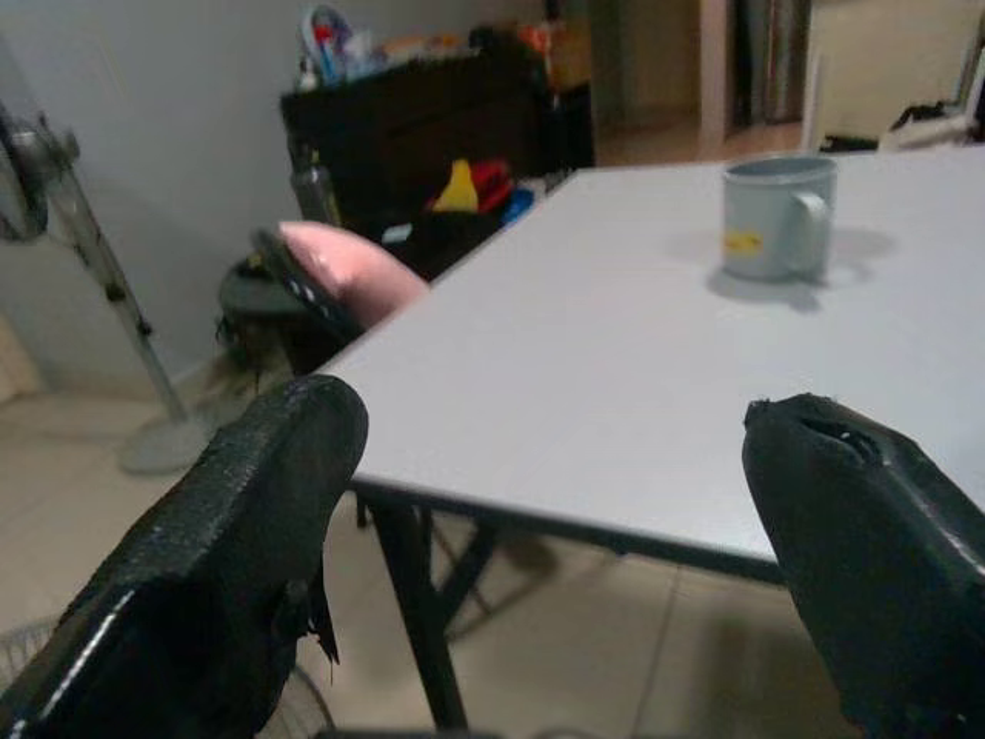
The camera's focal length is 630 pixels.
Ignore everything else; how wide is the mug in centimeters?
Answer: about 7 cm
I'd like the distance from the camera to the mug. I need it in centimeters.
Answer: about 45 cm
